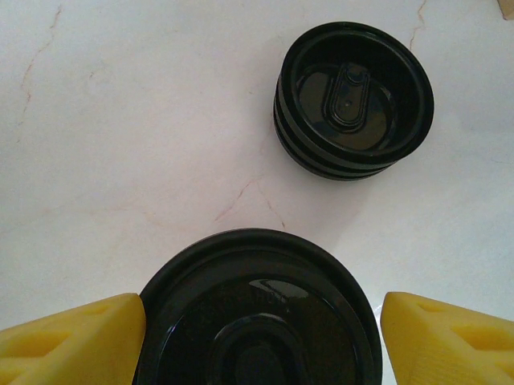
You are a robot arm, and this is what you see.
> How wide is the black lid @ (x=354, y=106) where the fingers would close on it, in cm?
roughly 8.9 centimetres
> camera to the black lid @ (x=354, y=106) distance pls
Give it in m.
roughly 0.191 metres
